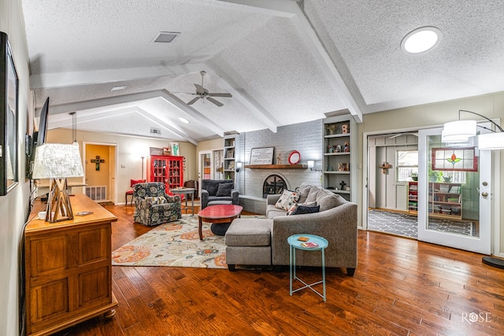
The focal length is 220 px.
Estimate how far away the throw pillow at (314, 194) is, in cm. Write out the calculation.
Edges: (317, 186), (309, 202)
Real span ≈ 30.6 cm
Span in pixels = √((317 − 309)² + (202 − 186)²) = 18 px
Distance from the camera = focal length × real span / span in pixels = 220 × 30.6 / 18 = 374.0 cm
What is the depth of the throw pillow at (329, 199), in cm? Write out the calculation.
Edges: (319, 210), (345, 201)
Real span ≈ 35.4 cm
Span in pixels = √((345 − 319)² + (210 − 201)²) = 28 px
Distance from the camera = focal length × real span / span in pixels = 220 × 35.4 / 28 = 278.1 cm
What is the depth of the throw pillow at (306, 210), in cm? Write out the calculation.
Edges: (290, 213), (319, 211)
Real span ≈ 34.8 cm
Span in pixels = √((319 − 290)² + (213 − 211)²) = 29 px
Distance from the camera = focal length × real span / span in pixels = 220 × 34.8 / 29 = 264.0 cm
